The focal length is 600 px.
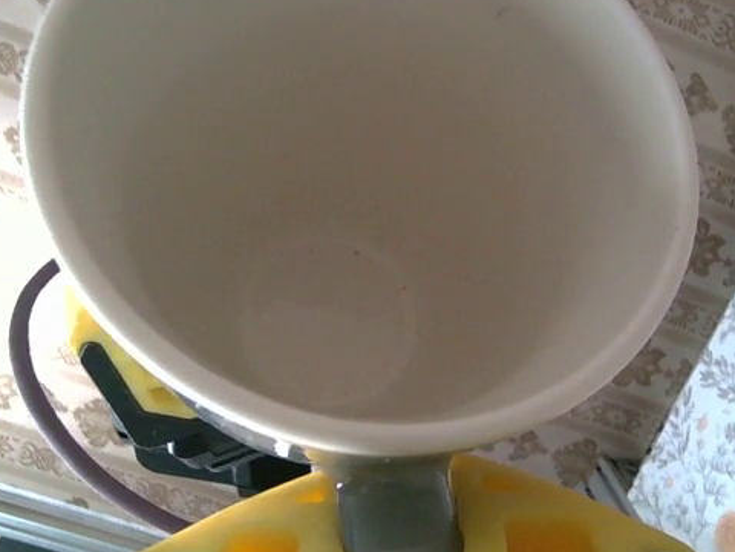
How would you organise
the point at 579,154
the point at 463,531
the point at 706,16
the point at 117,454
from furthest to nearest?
the point at 117,454, the point at 706,16, the point at 579,154, the point at 463,531

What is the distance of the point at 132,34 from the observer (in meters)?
0.080

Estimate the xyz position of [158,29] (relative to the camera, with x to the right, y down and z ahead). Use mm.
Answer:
(-29, -34, 83)

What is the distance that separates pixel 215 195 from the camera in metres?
0.104

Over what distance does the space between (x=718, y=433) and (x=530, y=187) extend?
0.537 metres

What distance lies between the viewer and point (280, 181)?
0.374 ft

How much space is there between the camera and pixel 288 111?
0.350 ft

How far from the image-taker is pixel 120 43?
0.258 feet

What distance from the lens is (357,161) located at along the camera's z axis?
0.116m

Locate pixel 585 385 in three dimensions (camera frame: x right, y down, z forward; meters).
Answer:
(0.022, 0.011, 0.060)

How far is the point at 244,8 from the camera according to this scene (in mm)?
91

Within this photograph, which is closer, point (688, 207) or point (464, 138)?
point (688, 207)

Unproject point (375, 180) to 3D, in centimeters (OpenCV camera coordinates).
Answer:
(0.2, -1.9, 11.8)

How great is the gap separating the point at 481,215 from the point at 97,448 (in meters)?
0.723

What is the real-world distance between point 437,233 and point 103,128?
0.063 metres

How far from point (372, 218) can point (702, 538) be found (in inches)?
21.10

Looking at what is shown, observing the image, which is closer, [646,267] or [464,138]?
[646,267]

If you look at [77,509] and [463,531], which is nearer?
[463,531]

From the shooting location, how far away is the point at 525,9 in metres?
0.089

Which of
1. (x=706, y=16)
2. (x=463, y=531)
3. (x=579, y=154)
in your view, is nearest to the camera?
(x=463, y=531)

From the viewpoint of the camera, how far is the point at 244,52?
0.314 ft

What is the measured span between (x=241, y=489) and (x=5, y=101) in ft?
1.679
